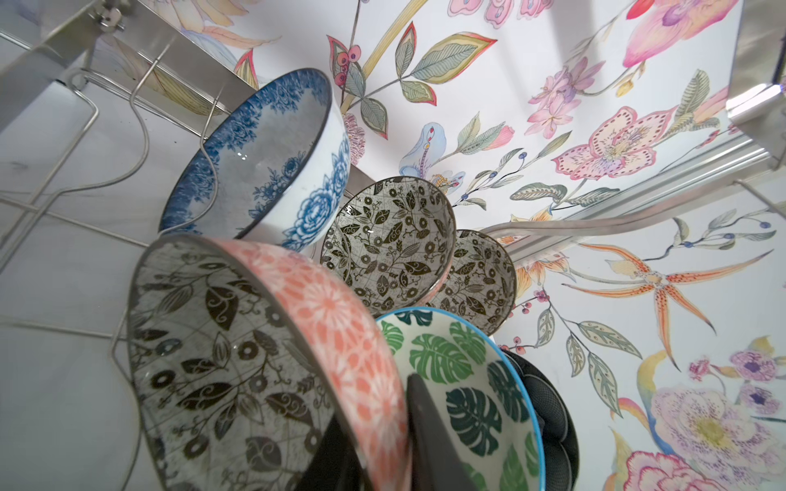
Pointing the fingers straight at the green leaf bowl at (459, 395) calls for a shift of 5.5 cm right and 9.0 cm down.
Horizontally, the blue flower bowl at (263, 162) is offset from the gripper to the left.
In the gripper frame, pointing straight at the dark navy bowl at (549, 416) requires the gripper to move down.
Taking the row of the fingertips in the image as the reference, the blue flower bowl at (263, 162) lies above it.
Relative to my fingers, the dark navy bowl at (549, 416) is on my right.
